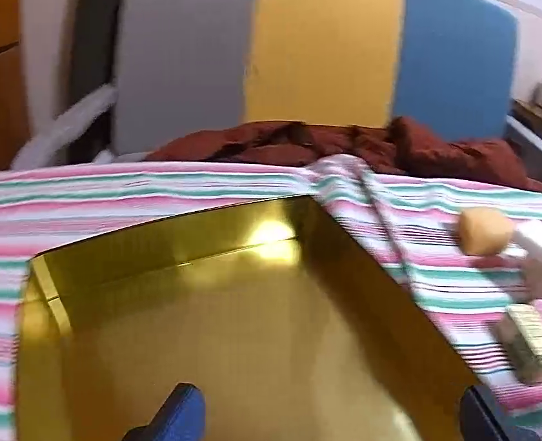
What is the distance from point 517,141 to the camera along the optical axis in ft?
3.193

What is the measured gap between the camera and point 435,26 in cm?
93.4

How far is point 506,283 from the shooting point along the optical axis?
0.377 m

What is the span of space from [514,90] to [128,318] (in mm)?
1523

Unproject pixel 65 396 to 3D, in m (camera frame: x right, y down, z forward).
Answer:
(-0.160, 0.123, 0.249)

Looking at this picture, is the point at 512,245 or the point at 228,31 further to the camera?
the point at 228,31

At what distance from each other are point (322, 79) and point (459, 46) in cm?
40.2

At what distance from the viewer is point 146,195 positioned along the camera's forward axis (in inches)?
19.13

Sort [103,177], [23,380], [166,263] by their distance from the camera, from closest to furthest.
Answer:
[23,380]
[166,263]
[103,177]

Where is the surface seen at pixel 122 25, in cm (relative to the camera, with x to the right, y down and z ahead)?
(-42.5, -54.7, 96.0)

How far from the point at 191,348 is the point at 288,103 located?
2.728 ft

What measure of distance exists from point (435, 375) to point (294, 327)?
12.0cm

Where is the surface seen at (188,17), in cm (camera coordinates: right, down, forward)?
(-23.5, -54.2, 95.0)

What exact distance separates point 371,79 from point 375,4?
0.216 meters

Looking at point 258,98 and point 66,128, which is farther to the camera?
point 258,98

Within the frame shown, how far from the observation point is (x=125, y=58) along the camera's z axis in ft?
3.239

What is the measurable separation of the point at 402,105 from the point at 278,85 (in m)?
0.334

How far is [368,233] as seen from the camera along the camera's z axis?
42.5 cm

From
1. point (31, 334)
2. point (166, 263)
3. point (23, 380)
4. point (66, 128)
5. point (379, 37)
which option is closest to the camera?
point (23, 380)

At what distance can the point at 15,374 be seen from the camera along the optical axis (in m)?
0.203

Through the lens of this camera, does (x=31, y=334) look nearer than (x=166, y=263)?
Yes

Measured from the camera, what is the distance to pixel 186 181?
0.517m

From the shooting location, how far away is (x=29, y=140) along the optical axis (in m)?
1.327
